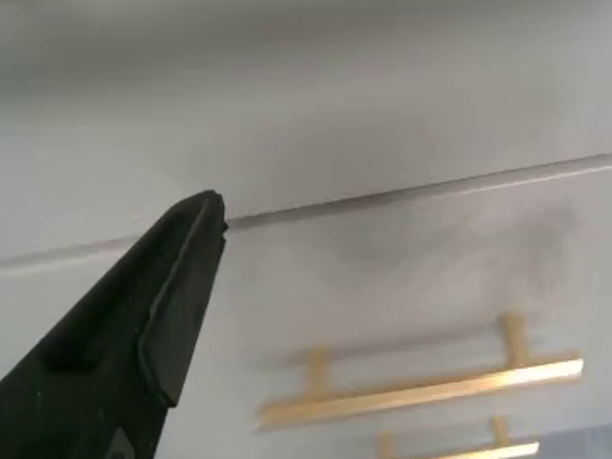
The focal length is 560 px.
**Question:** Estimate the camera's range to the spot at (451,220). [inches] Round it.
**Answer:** The spot at (451,220) sits about 8 in away.

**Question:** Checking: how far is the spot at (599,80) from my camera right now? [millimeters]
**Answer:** Looks like 157 mm.

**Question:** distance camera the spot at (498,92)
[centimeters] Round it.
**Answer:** 16 cm, roughly.

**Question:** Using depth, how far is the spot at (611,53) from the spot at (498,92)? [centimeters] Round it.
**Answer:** The distance is about 3 cm.

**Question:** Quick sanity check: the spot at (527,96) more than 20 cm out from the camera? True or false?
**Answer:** False

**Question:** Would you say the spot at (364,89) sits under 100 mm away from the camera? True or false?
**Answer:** False

